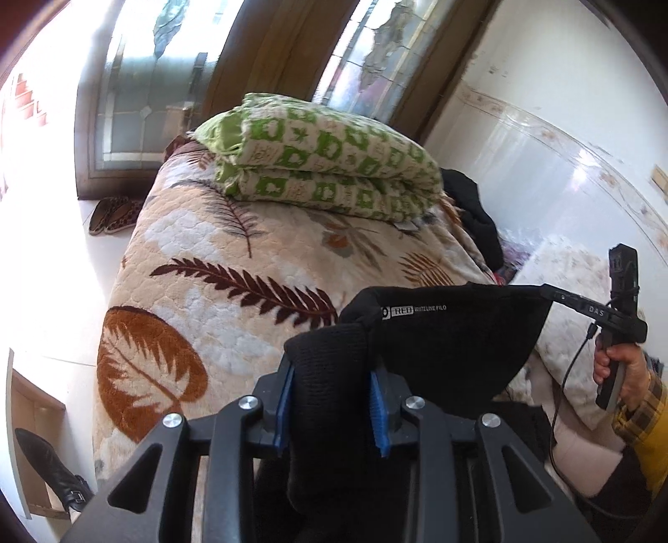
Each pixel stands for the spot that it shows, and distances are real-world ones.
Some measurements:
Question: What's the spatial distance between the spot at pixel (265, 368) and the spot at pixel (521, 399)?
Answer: 43.5 cm

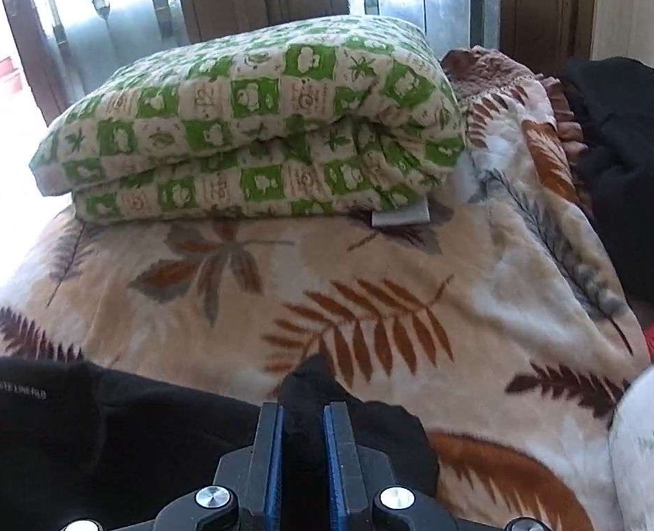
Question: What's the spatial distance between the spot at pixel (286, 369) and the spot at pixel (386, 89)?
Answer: 25.0 cm

